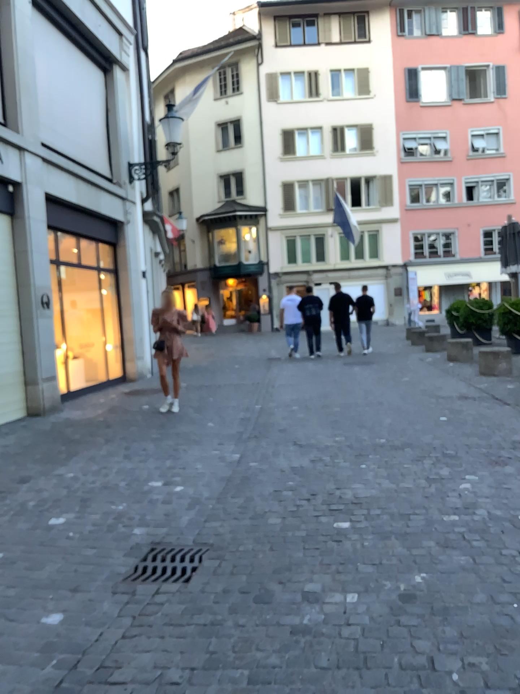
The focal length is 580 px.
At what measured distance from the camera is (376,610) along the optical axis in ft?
8.12

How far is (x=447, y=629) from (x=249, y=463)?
2753 millimetres

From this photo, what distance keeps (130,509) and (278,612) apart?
179 cm

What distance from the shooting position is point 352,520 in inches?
139

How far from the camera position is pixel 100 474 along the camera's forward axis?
4836 millimetres

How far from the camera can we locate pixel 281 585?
276 centimetres

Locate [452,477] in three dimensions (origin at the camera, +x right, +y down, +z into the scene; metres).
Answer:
(1.40, 1.00, 4.21)

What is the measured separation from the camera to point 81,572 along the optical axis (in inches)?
122

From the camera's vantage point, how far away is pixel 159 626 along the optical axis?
249cm

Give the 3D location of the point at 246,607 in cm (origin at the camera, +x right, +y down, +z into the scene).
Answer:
(-6, 119, 259)

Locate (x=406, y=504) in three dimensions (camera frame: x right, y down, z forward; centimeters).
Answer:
(95, 106, 373)

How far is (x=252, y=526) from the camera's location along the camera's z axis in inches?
141

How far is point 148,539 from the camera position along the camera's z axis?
3.49m

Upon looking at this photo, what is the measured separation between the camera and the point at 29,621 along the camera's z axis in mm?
2611

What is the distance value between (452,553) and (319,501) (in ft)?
3.57
